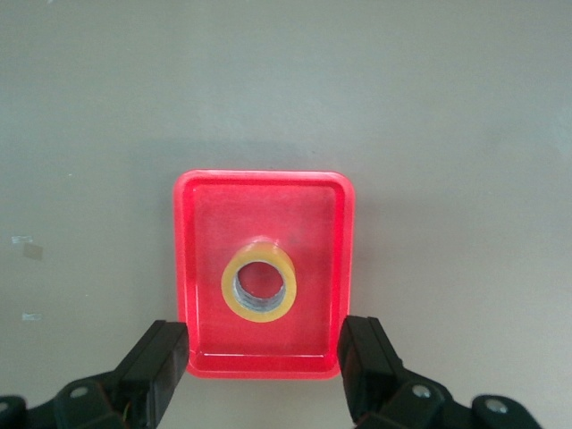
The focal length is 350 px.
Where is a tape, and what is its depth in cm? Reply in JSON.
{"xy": [255, 308], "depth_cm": 52.2}
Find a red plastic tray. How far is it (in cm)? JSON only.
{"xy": [298, 210], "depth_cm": 53.6}
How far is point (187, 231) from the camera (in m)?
0.524
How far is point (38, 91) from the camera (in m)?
0.508
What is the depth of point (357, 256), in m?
0.549
